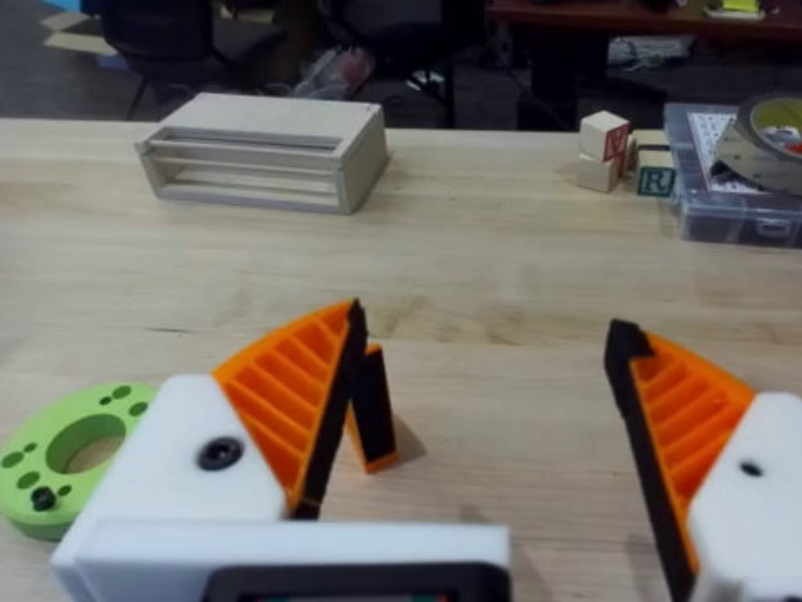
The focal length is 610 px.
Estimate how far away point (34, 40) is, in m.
3.590
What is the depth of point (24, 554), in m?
0.294
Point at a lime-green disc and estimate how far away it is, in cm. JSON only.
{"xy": [39, 492], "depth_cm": 29.6}
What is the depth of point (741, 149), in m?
0.473
